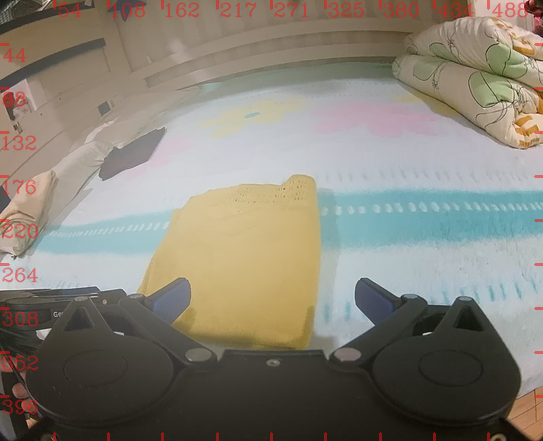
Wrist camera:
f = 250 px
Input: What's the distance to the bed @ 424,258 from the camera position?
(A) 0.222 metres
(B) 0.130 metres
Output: A
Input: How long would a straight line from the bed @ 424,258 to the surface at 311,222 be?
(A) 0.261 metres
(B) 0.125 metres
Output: B
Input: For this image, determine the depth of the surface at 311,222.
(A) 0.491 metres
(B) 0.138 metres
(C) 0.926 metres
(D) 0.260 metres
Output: D
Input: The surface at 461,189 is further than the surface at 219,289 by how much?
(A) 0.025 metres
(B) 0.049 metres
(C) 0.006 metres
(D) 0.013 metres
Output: B
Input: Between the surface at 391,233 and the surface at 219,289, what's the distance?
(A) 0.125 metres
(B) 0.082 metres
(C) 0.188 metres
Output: C
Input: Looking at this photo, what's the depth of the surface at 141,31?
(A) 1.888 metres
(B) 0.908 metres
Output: B
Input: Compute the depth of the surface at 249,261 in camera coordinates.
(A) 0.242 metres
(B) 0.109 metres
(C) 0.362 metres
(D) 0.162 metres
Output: A
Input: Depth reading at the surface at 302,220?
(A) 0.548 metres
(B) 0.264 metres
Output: B
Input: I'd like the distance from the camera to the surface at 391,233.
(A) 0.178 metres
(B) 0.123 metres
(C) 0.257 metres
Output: C
